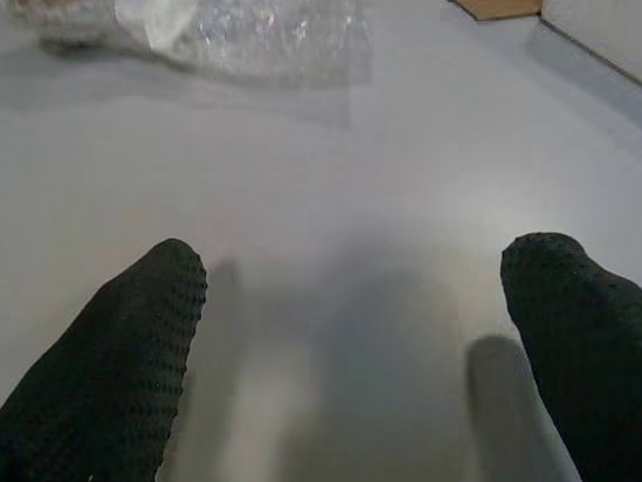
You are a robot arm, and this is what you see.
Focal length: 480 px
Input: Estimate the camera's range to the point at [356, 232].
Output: Approximately 132 millimetres
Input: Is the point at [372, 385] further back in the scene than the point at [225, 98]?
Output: No
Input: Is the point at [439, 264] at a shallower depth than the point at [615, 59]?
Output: Yes
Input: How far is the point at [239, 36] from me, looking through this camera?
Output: Approximately 179 millimetres
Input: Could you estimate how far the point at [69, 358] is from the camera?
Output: Approximately 62 millimetres
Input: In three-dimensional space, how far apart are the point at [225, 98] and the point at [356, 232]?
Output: Approximately 79 millimetres
